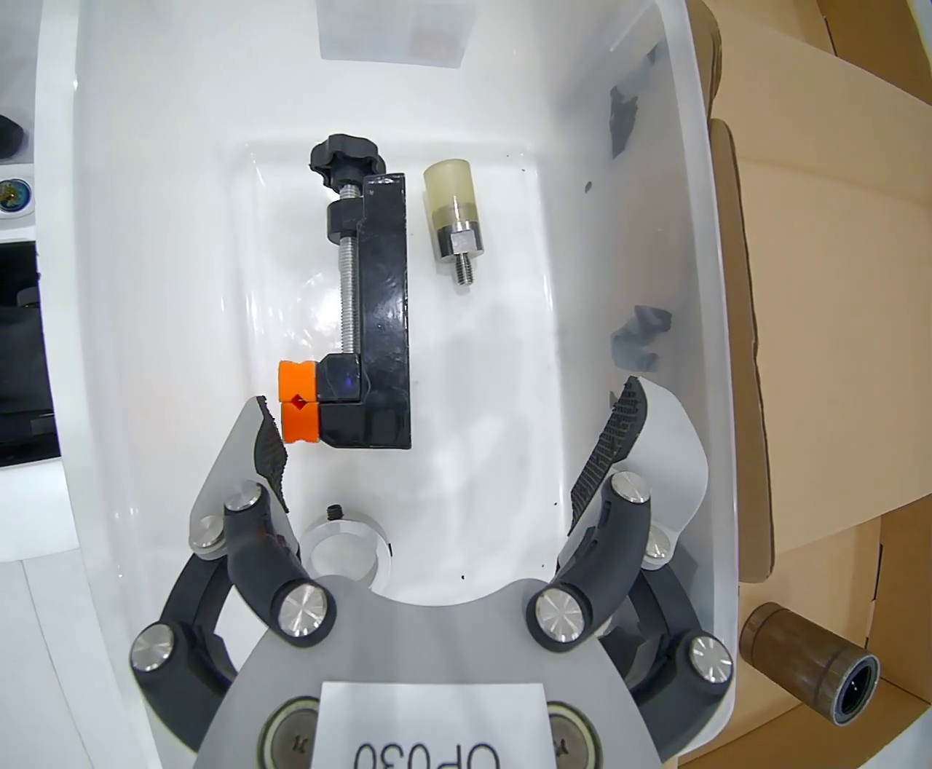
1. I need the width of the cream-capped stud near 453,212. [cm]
Around 3 cm.
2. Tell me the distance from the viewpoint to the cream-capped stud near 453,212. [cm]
Around 18 cm.
